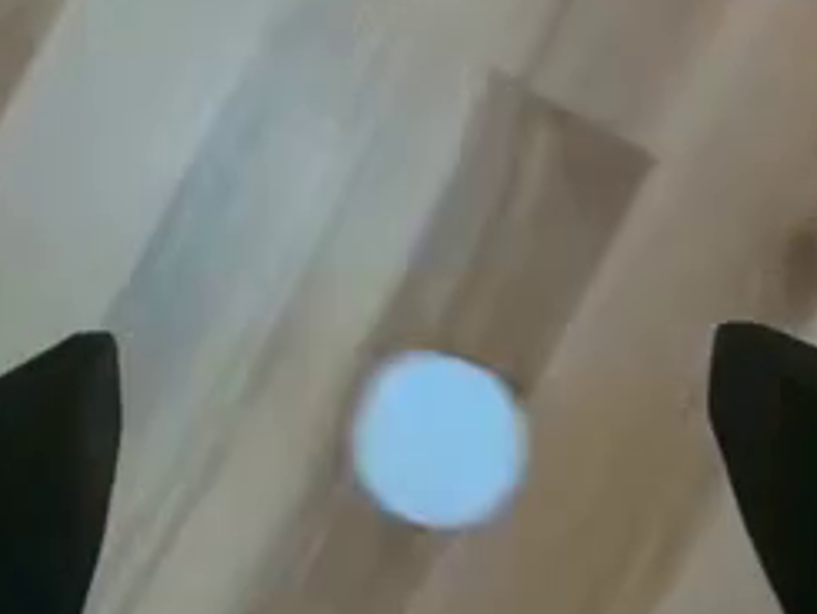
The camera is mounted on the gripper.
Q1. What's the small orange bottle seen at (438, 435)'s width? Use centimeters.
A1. around 2.7 cm

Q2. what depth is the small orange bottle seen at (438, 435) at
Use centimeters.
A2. around 16.9 cm

